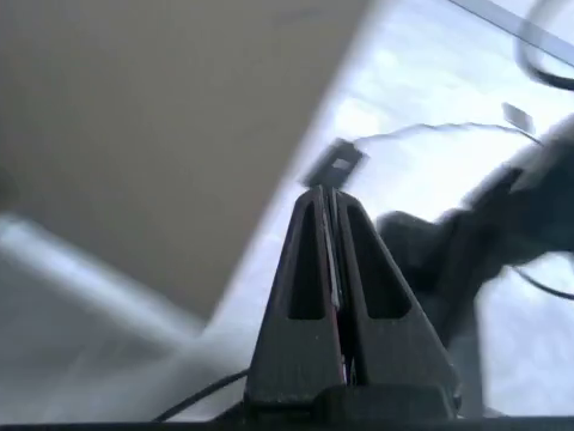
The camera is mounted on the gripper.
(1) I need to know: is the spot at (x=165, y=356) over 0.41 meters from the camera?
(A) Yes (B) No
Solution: A
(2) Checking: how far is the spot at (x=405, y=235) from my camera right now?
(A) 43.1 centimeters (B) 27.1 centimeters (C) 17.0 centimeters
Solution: A
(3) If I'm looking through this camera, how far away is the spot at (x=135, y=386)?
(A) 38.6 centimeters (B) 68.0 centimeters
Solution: B
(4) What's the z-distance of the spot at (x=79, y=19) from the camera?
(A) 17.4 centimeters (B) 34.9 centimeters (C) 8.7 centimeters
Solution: B
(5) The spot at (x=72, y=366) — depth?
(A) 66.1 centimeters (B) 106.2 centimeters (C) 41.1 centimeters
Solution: A
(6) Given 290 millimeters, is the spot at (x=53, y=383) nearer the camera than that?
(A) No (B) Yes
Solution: A
